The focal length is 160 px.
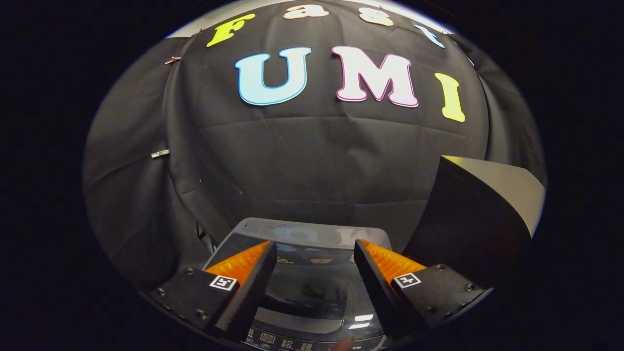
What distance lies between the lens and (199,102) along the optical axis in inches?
19.96

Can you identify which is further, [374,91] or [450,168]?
[374,91]

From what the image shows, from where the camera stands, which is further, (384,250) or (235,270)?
(384,250)

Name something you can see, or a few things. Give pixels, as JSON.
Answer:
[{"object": "control panel", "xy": [292, 341]}, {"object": "grey top-loading washing machine", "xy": [312, 229]}, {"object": "small clip", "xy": [160, 153]}]

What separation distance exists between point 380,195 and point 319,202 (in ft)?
0.912

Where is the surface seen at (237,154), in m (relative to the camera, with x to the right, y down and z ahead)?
(-0.333, -0.137, 0.614)

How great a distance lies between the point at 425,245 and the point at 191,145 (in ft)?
3.115

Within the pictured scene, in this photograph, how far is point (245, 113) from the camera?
21.47 inches

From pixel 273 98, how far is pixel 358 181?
0.510 m

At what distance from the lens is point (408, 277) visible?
6.6 cm

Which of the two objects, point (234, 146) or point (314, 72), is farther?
point (234, 146)

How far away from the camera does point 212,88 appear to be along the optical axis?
0.485 m

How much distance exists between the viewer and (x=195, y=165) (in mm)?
650

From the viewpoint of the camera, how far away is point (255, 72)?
0.468 metres

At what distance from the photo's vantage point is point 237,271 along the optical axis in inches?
3.40

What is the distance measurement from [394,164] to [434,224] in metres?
0.485

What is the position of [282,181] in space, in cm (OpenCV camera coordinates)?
(-14.1, -0.6, 65.8)

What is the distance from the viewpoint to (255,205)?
71.8cm
